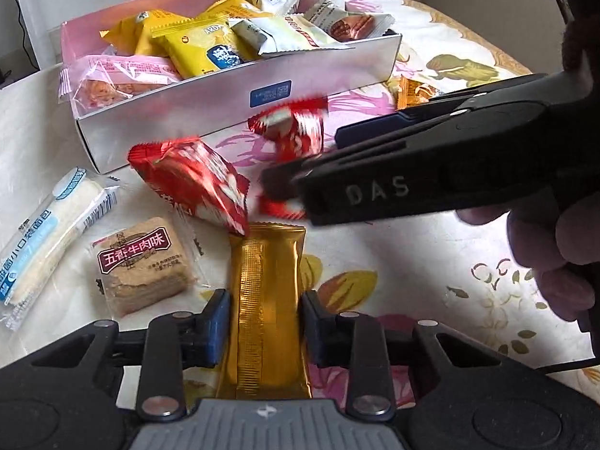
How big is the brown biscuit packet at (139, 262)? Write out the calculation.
Physical span ≈ 3.9 cm
Edges: (125, 228), (156, 303)
Apparent span = √((156 − 125)² + (303 − 228)²) = 81 px
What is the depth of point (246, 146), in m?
0.228
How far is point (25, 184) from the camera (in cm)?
20.6
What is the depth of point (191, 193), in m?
0.174
